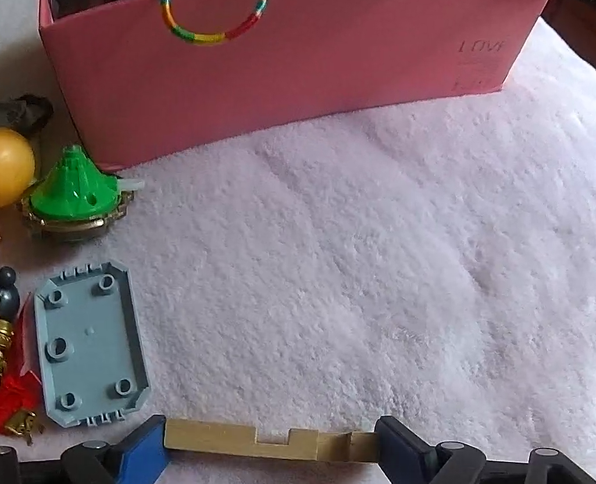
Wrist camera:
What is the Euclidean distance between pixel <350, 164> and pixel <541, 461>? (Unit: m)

around 0.171 meters

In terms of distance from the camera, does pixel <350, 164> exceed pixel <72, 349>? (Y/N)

Y

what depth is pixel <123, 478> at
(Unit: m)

around 0.083 meters

